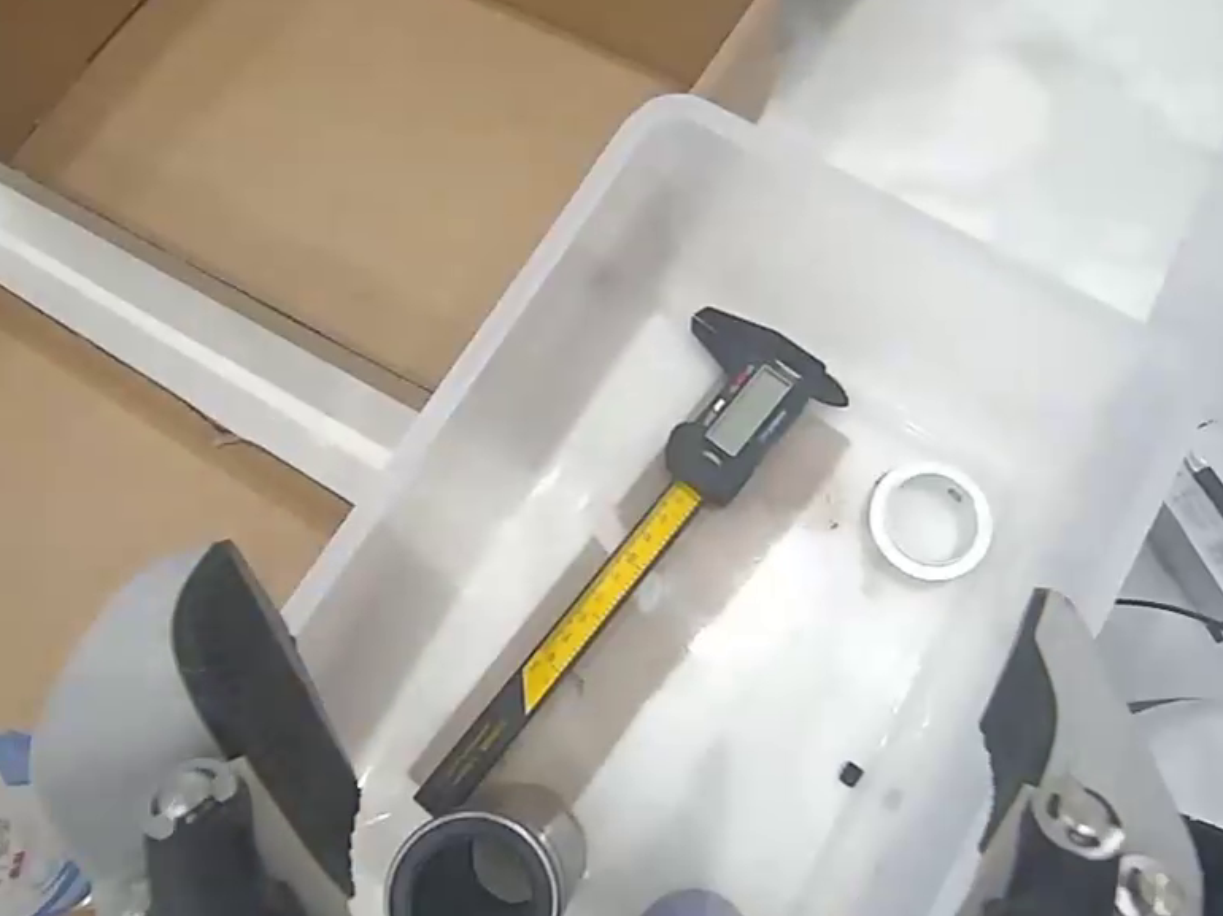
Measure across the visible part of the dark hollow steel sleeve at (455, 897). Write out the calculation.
Physical span ≈ 5.2 cm
Edges: (386, 896), (569, 900)
Span in the image = √((569 - 386)² + (900 - 896)²) = 183 px
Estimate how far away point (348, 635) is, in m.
0.236
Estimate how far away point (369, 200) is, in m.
0.347
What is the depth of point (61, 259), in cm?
34.4
